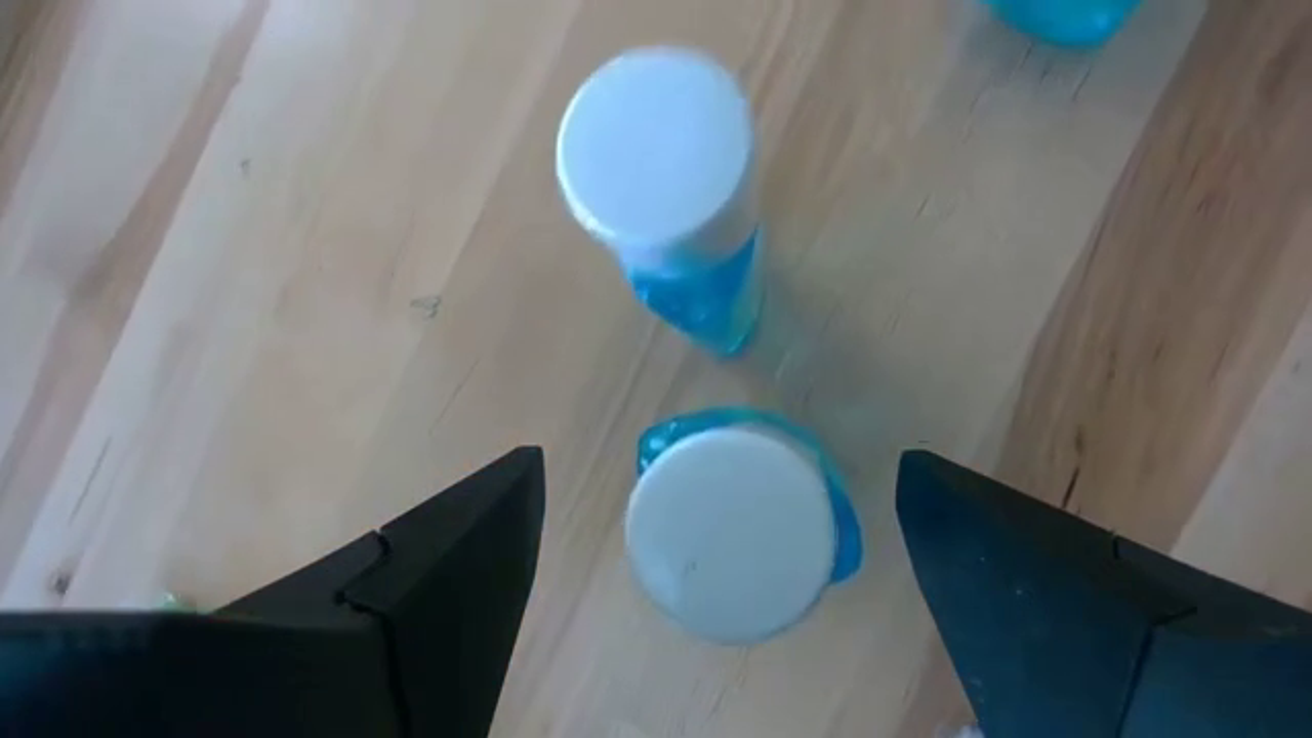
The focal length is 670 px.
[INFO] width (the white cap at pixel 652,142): 2 cm
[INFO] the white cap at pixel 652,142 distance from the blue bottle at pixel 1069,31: 12 cm
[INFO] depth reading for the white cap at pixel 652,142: 8 cm
